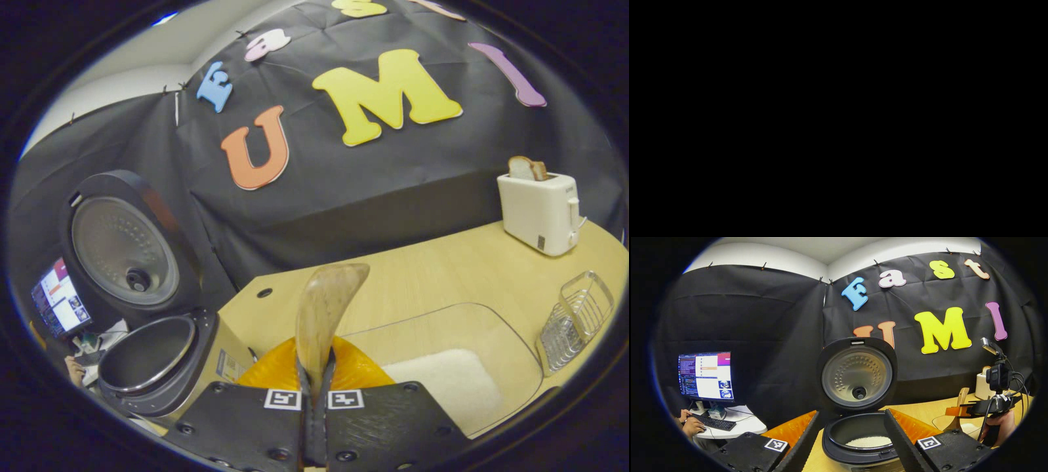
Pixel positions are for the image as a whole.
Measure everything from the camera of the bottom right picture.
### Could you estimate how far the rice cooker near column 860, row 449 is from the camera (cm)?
17.3

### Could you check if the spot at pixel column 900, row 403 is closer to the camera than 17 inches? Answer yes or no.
no

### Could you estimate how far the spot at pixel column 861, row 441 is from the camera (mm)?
313

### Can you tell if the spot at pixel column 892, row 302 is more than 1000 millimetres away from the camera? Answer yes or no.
no

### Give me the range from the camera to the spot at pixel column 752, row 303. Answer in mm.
714

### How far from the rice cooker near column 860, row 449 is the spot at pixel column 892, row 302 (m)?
0.952

